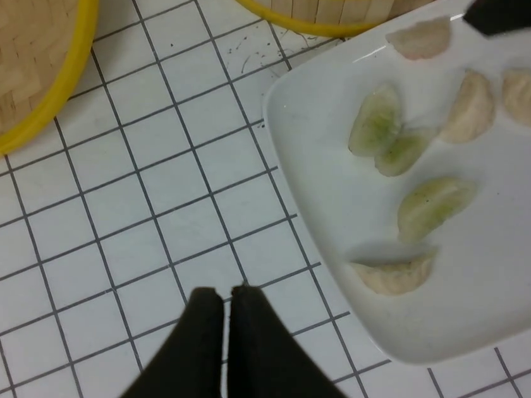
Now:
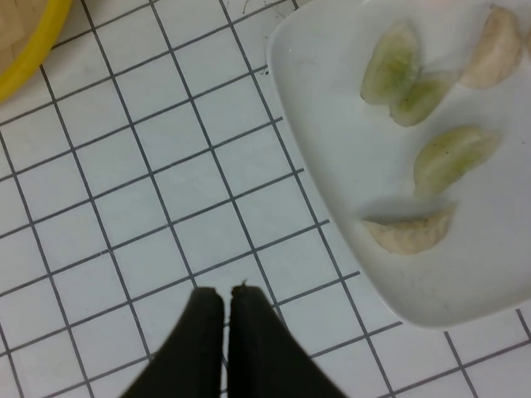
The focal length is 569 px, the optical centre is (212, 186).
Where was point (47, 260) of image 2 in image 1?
[53, 298]
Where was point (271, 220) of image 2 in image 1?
[266, 262]
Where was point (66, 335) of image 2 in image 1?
[69, 371]
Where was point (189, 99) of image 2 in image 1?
[191, 149]
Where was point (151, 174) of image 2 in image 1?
[154, 217]
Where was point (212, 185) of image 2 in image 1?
[211, 228]
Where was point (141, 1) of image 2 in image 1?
[148, 60]
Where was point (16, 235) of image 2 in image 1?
[24, 273]
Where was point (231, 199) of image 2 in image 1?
[228, 242]
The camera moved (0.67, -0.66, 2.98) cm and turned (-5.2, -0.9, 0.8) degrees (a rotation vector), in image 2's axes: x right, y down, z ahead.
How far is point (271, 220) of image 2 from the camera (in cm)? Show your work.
Same point in image 1: (266, 262)
Lens distortion: small
Without the rotation = (266, 262) rotated by (5.2, 0.9, -0.8) degrees = (275, 209)
Parallax in y = 209 − 220 = -11 px
Pixels from centre = 209 − 186 = 23 px
Depth = (focal length × move down − pixels from centre × move ahead) ÷ parallax = (569 × (-0.66) − 23 × 2.98) ÷ (-11) = (-375.54 − 68.54) ÷ (-11) = -444.08 ÷ (-11) = 40.4 cm
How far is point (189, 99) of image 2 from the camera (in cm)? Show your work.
Same point in image 1: (191, 149)
Lens distortion: small
Without the rotation = (191, 149) rotated by (5.2, 0.9, -0.8) degrees = (199, 97)
Parallax in x = 199 − 189 = 10 px
Pixels from centre = 199 − 212 = -13 px
Depth = (focal length × move right − pixels from centre × move ahead) ÷ parallax = (569 × 0.67 − (-13) × 2.98) ÷ 10 = (381.23 − (-38.74)) ÷ 10 = 419.97 ÷ 10 = 42.0 cm
